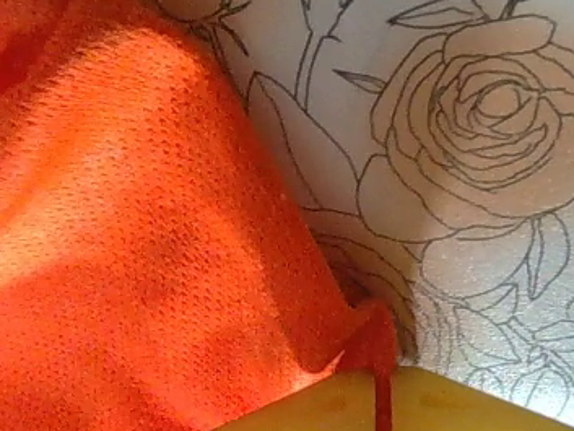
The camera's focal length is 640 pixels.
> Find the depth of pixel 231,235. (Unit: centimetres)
8.2 centimetres
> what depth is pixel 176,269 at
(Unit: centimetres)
8.9 centimetres
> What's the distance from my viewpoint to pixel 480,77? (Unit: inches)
2.6 inches
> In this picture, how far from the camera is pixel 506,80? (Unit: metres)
0.065 metres
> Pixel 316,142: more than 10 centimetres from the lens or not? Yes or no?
No
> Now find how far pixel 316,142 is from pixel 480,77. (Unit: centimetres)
2.2 centimetres
